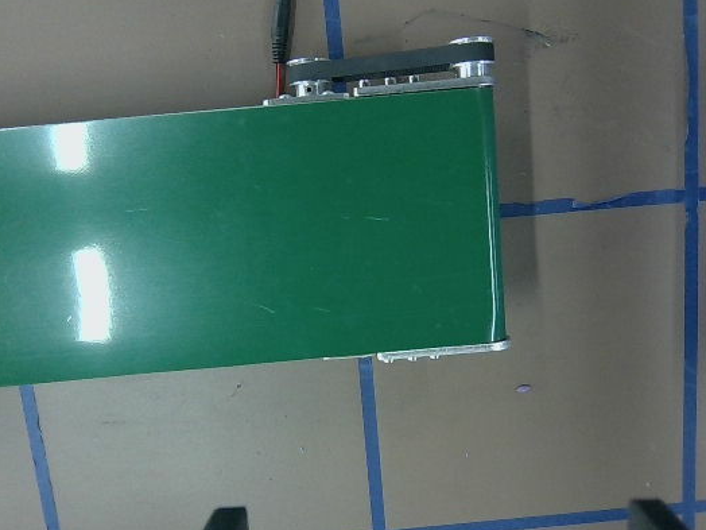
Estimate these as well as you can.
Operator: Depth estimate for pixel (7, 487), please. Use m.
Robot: 0.476
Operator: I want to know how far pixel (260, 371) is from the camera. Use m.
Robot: 0.455
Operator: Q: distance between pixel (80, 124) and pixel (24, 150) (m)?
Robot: 0.036
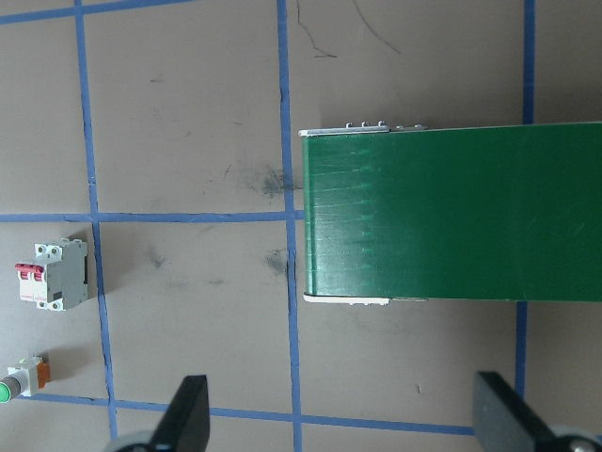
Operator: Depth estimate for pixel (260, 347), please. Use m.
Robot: 0.508
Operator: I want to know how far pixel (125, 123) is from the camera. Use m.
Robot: 0.506
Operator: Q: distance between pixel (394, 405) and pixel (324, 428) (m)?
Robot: 0.087
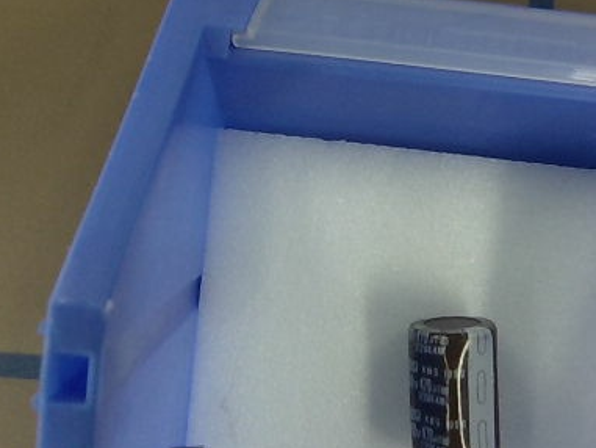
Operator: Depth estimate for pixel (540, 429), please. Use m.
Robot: 0.267
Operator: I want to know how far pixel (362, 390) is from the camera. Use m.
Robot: 0.270
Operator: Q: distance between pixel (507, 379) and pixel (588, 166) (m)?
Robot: 0.085
